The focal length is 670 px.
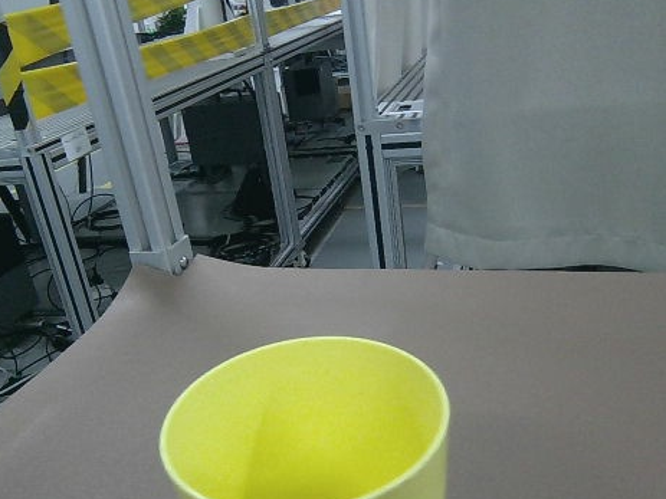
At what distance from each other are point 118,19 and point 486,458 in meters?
0.34

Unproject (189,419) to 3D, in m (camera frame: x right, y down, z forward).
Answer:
(-0.042, 0.050, 0.194)

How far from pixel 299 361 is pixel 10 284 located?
1.87 m

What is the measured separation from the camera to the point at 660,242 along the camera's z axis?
96.2 cm

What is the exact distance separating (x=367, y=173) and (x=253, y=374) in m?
0.88

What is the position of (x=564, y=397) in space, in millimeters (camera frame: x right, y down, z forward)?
(110, 70, 319)

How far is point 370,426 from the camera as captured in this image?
214 mm

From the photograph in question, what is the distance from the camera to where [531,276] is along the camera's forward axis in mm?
437

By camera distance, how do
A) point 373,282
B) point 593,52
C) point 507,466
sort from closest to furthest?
point 507,466
point 373,282
point 593,52

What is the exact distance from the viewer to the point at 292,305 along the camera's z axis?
434 millimetres

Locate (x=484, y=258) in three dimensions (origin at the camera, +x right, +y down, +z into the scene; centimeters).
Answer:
(23.5, 1.4, 104.9)

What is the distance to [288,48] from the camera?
7.692ft

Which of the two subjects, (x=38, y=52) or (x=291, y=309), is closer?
(x=291, y=309)

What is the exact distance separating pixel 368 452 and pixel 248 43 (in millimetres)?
2085

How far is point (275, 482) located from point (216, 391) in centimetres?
4.1

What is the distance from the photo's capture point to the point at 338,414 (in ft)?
0.71

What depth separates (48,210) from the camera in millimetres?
1261

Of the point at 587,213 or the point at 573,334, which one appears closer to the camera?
the point at 573,334

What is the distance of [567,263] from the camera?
3.387 feet

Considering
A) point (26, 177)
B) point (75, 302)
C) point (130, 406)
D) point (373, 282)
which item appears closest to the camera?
point (130, 406)

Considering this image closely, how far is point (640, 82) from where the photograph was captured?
902 mm

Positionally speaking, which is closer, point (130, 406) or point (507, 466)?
point (507, 466)

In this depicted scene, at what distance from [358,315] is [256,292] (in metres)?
0.08
